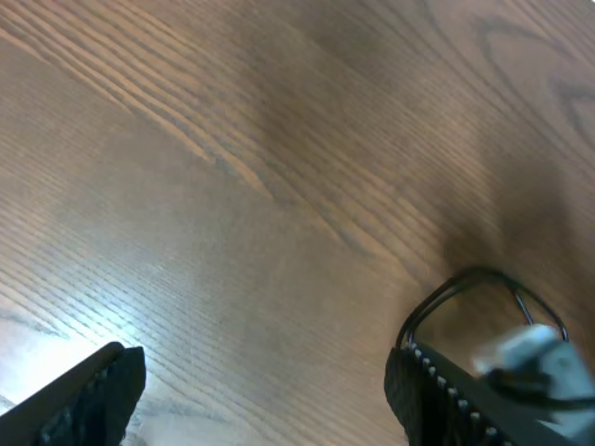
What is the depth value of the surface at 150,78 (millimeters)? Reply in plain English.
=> Depth: 329 mm.
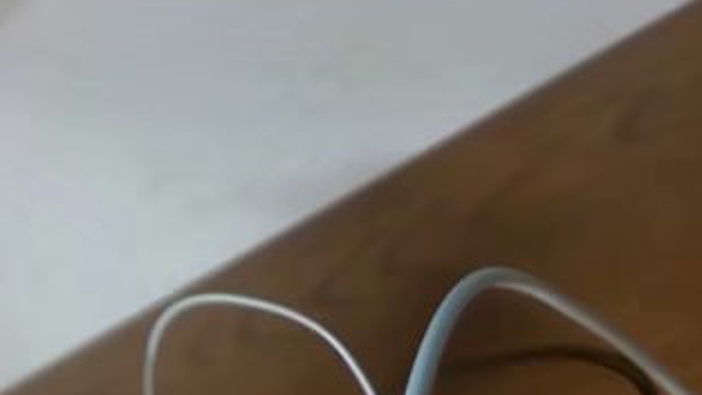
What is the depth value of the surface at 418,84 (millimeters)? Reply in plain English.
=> Depth: 659 mm.
